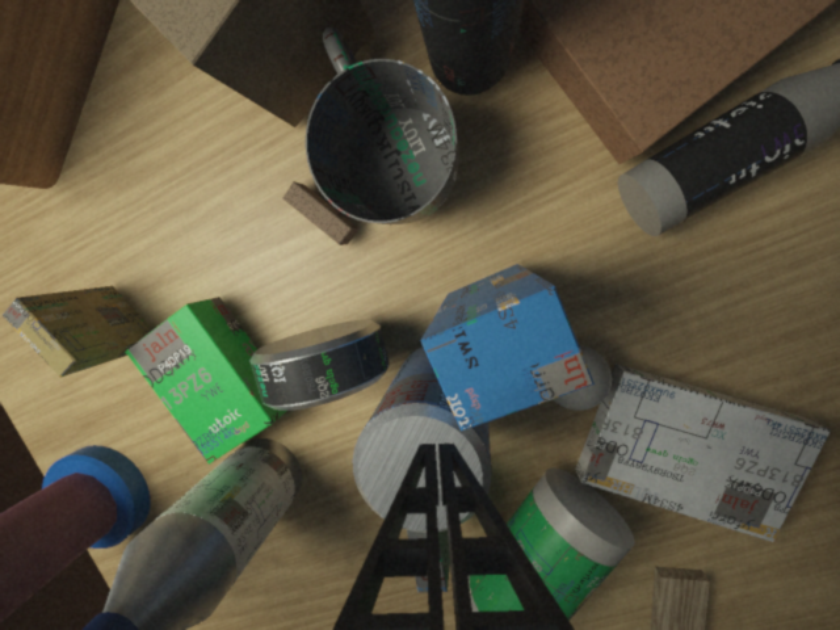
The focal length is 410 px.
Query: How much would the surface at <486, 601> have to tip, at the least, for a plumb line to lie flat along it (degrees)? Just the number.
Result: 40
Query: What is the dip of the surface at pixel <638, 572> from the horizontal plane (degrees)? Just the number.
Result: 0
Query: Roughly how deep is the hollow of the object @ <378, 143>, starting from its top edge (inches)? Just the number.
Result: 2.6
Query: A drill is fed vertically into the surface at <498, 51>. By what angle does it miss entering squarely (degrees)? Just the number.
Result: 90
